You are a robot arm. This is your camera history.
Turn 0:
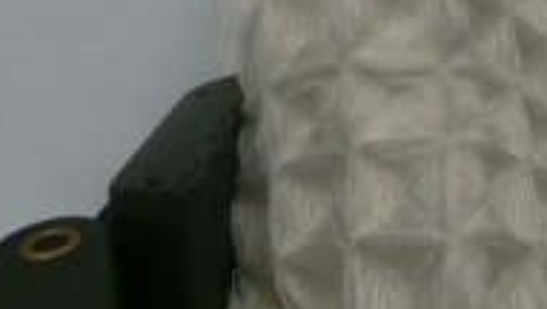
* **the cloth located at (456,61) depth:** 75 mm
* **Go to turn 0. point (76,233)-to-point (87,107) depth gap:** 59 mm
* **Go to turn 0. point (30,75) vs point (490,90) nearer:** point (490,90)
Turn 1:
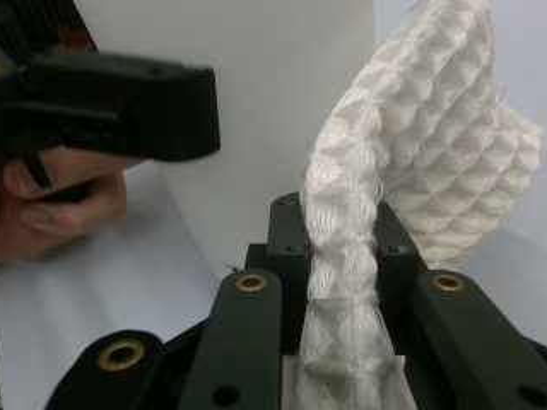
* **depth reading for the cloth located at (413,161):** 116 mm
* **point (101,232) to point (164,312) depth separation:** 51 mm
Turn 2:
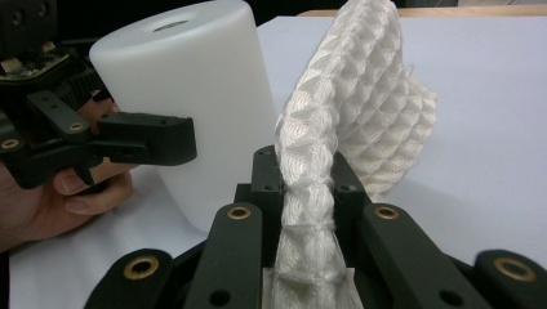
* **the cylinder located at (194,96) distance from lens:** 137 mm
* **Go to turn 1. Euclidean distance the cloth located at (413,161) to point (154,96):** 78 mm
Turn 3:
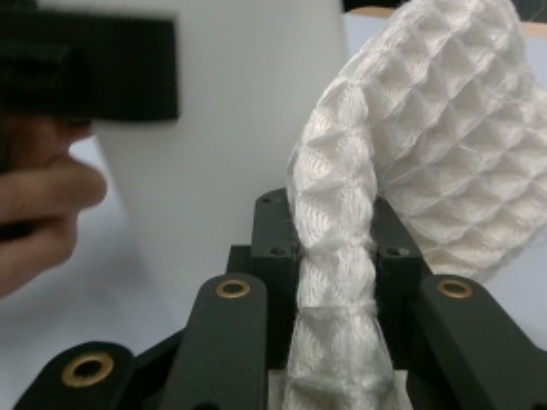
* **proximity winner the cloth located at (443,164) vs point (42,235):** the cloth located at (443,164)
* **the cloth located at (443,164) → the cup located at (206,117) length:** 73 mm
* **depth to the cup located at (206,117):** 130 mm
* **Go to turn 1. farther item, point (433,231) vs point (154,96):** point (433,231)
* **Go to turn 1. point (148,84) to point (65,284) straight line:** 177 mm
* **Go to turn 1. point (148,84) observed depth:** 83 mm
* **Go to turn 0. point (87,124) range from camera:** 130 mm
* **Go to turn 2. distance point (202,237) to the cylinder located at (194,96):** 105 mm
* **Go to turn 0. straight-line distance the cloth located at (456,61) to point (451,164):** 14 mm
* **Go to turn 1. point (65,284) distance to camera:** 217 mm
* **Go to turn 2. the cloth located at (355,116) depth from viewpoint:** 110 mm
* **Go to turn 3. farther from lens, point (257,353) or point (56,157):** point (56,157)
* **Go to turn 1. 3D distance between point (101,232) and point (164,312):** 82 mm
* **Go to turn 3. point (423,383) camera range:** 72 mm
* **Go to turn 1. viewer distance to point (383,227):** 86 mm
